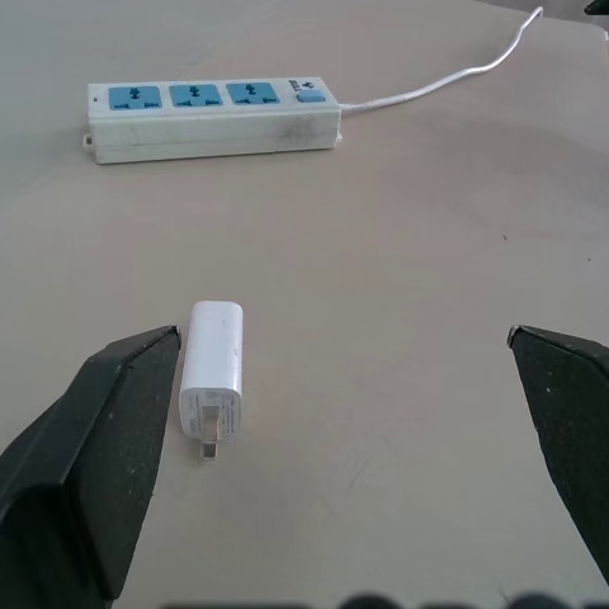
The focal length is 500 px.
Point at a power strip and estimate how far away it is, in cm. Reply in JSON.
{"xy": [140, 121], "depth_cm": 32.1}
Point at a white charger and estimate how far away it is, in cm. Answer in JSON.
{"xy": [211, 393], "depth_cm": 19.2}
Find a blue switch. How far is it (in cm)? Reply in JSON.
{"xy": [306, 95], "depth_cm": 35.7}
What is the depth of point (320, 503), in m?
0.203
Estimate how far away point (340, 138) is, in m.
0.394
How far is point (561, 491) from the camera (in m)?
0.084
